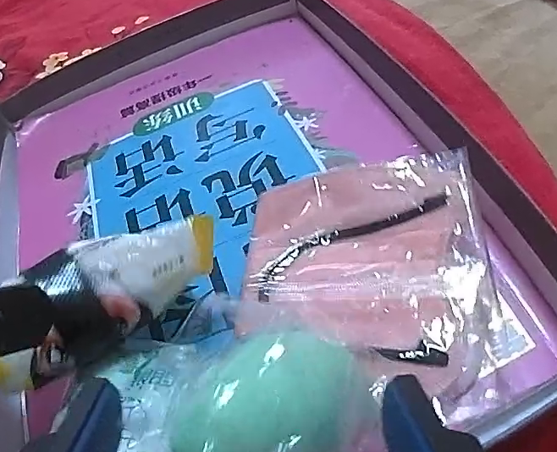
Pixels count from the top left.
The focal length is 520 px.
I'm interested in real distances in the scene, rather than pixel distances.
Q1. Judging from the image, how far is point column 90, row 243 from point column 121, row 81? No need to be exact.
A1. 0.18 metres.

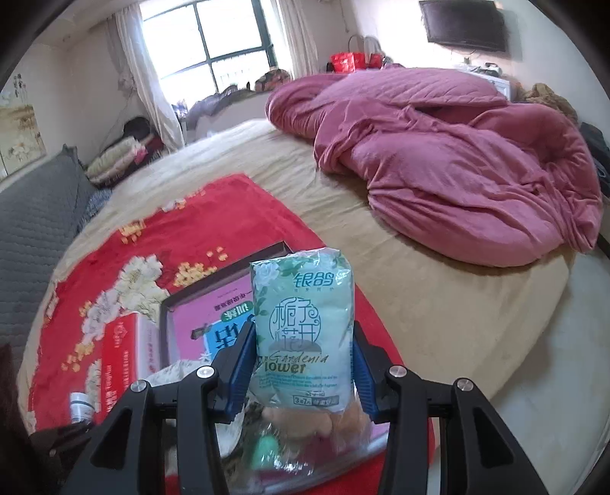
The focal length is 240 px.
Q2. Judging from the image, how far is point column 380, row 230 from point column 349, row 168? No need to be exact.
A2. 0.19 metres.

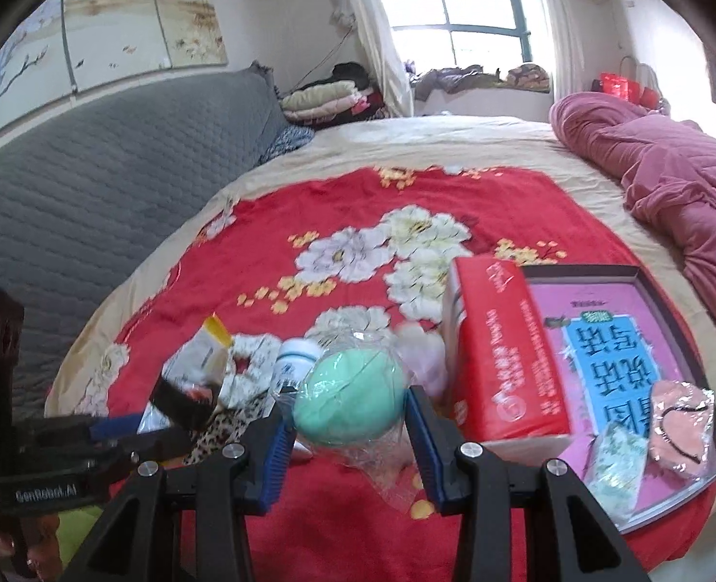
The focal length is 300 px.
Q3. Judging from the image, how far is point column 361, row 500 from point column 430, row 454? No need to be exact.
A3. 0.15 metres.

